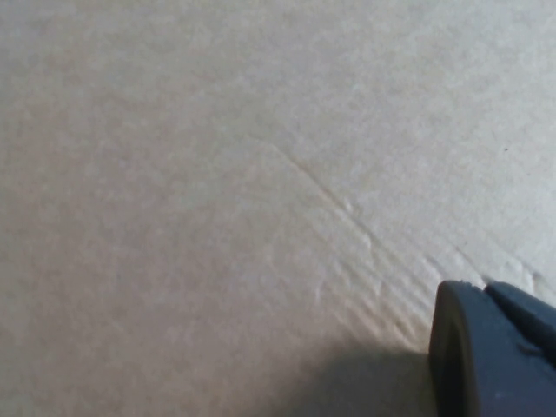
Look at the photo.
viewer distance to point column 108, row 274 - 117 millimeters
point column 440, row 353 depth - 111 millimeters
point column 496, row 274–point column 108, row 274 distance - 95 millimeters
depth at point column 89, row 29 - 149 millimeters
